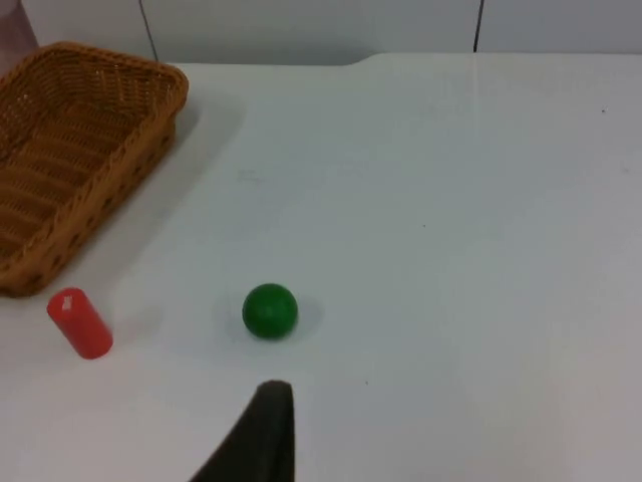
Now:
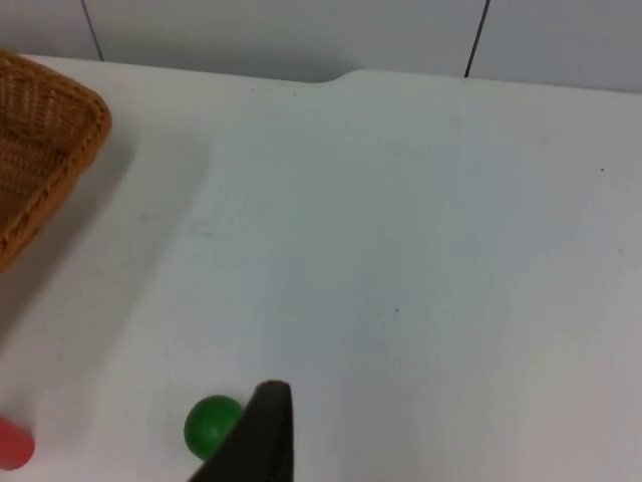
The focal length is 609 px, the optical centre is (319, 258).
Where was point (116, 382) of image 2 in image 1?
[181, 290]
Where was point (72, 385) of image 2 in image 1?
[144, 294]
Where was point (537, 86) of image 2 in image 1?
[538, 55]
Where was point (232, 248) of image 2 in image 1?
[275, 190]
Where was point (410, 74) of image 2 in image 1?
[424, 54]
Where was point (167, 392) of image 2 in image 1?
[224, 296]
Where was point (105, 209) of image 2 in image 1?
[165, 167]
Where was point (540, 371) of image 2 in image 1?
[557, 265]
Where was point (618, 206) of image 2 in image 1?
[620, 138]
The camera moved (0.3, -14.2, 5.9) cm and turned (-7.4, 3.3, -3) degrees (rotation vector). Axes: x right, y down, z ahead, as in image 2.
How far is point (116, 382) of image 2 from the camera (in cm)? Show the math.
Same point in image 1: (181, 290)
Lens distortion: small
Without the rotation = (181, 290) rotated by (7.4, -3.3, 3) degrees = (144, 203)
Parallax in y = 203 - 382 = -179 px
Pixels from centre = 203 - 258 = -55 px
Depth = (focal length * move down - pixels from centre * move ahead) / parallax = (609 * (-14.2) - (-55) * 5.9) / (-179) = (-8647.8 - (-324.5)) / (-179) = -8323.3 / (-179) = 46.5 cm
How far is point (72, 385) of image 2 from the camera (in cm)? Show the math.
Same point in image 1: (144, 294)
Lens distortion: small
Without the rotation = (144, 294) rotated by (7.4, -3.3, 3) degrees = (105, 205)
Parallax in y = 205 - 385 = -180 px
Pixels from centre = 205 - 258 = -53 px
Depth = (focal length * move down - pixels from centre * move ahead) / parallax = (609 * (-14.2) - (-53) * 5.9) / (-180) = (-8647.8 - (-312.7)) / (-180) = -8335.1 / (-180) = 46.3 cm
